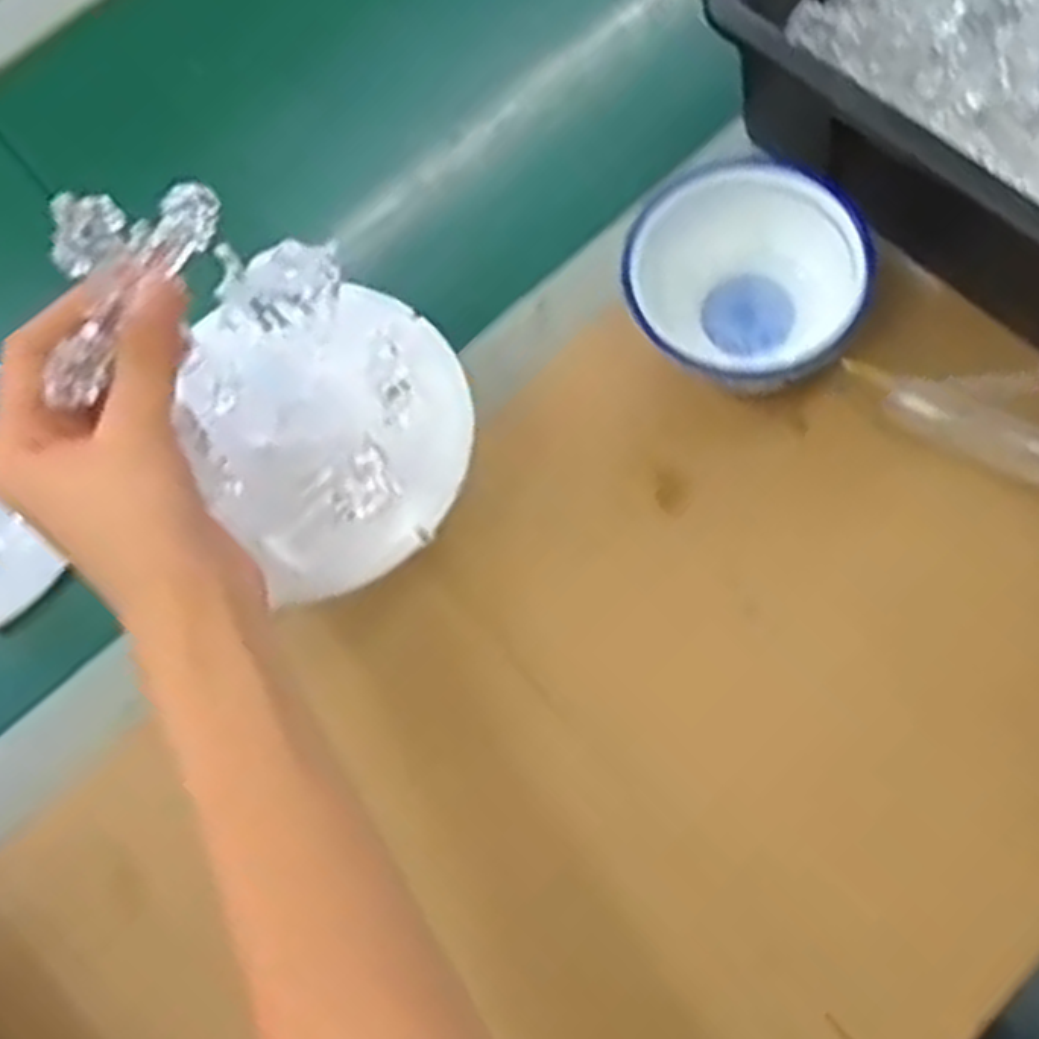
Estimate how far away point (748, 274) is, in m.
0.469
